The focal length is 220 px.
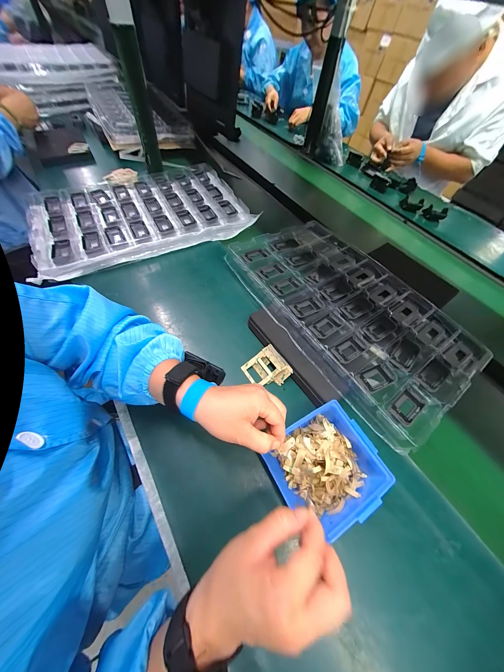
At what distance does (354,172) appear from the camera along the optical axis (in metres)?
0.890

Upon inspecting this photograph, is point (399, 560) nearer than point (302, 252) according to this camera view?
Yes

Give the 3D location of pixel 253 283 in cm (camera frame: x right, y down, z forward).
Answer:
(0.3, -11.4, 48.1)

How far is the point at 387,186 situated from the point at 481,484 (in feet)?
3.132

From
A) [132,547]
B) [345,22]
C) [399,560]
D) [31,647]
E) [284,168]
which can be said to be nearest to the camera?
[31,647]

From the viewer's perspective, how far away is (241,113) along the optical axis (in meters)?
0.980

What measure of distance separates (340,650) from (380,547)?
0.364 ft

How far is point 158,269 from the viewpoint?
525 mm

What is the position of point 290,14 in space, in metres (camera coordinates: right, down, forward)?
(0.100, -0.830, 0.571)

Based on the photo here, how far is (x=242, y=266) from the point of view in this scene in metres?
0.495

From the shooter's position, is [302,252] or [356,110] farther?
[356,110]

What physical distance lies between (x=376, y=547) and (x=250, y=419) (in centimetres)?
25.6

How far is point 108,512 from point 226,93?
46.99 inches

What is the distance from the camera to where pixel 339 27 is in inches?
22.10

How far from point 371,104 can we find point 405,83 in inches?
44.06

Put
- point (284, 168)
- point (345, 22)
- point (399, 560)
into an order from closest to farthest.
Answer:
1. point (399, 560)
2. point (345, 22)
3. point (284, 168)

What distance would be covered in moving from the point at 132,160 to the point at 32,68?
0.790 ft

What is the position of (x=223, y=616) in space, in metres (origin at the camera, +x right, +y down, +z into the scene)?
(-0.022, 0.212, 0.168)

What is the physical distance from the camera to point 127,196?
0.580m

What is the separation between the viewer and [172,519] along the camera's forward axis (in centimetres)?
31.5

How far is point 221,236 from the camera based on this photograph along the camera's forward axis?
57.5cm

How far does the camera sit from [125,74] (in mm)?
684

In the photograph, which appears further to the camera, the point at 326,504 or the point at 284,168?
the point at 284,168
